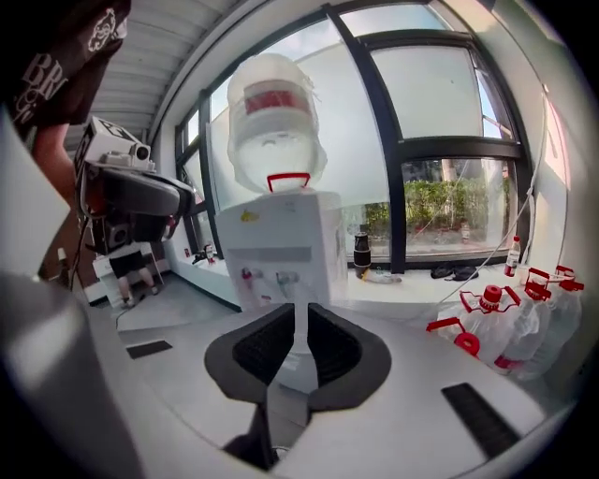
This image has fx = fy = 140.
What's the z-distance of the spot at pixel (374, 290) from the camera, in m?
0.61

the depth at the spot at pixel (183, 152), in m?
1.58

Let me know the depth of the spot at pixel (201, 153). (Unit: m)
1.31

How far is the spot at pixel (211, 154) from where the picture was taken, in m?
1.35

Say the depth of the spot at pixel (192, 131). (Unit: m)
1.49

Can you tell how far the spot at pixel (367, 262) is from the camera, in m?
0.70

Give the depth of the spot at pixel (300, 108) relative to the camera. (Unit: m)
0.29

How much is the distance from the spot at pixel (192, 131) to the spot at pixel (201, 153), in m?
0.75

